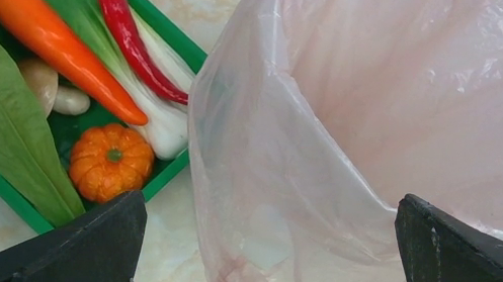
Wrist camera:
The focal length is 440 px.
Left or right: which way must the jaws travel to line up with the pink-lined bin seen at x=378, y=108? right
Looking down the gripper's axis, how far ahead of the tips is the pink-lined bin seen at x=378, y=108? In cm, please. 20.6
